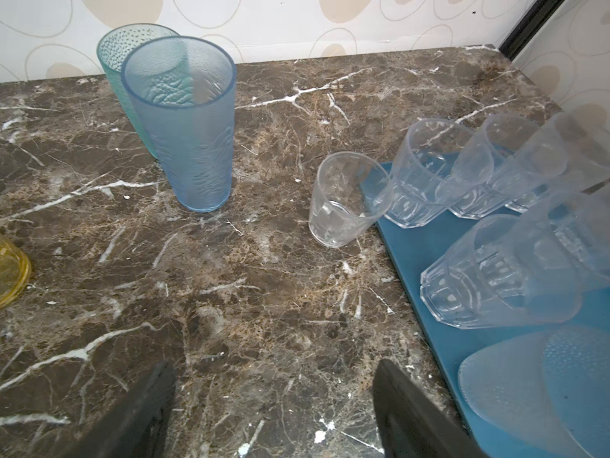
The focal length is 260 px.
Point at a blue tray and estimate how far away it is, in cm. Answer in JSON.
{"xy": [421, 243], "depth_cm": 30.7}
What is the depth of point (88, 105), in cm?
35.7
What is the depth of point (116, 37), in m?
0.251
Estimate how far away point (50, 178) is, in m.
0.301
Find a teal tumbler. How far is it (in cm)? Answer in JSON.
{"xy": [115, 45], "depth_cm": 25.1}
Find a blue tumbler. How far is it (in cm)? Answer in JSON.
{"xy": [179, 74], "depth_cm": 23.4}
